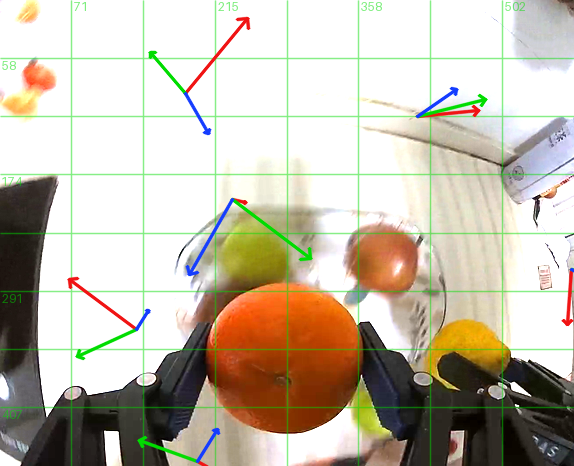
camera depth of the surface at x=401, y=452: 21 cm
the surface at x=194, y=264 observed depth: 23 cm
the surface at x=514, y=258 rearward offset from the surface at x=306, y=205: 5 cm
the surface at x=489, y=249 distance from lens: 33 cm
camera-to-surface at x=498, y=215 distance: 35 cm
